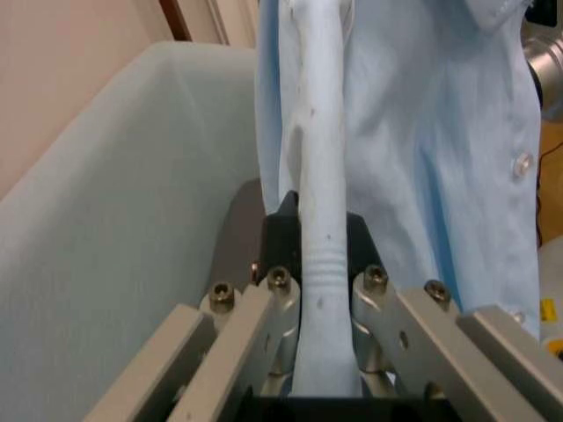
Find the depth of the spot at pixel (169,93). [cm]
roughly 68.2 centimetres
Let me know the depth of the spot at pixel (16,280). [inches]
roughly 15.0 inches
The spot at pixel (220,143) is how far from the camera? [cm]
roughly 76.1 centimetres
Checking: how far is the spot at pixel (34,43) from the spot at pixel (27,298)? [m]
roughly 0.370 metres
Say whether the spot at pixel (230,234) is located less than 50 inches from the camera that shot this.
yes
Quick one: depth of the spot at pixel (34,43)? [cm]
roughly 52.7 centimetres
